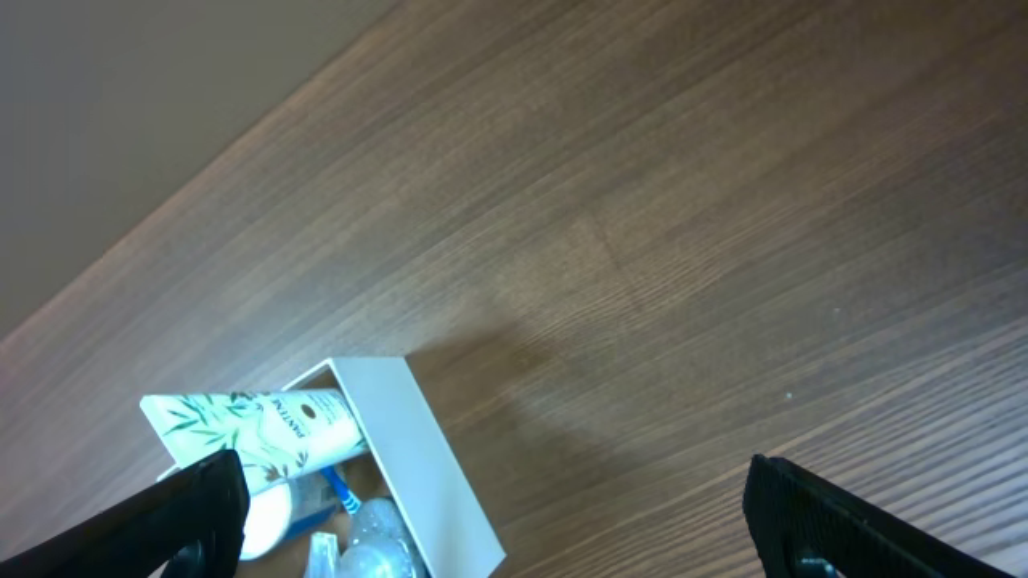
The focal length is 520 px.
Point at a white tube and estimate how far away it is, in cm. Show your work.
Location: (291, 431)
Edge pixels: (164, 446), (361, 439)
Apparent span = √((361 − 164)² + (446 − 439)²) = 197 px
True span ≈ 12.3 cm
Distance = focal length × true span / apparent span = 520 × 12.3 / 197 = 32.5 cm
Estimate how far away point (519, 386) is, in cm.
42.6
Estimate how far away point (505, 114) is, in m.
0.46
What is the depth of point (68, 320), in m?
0.61
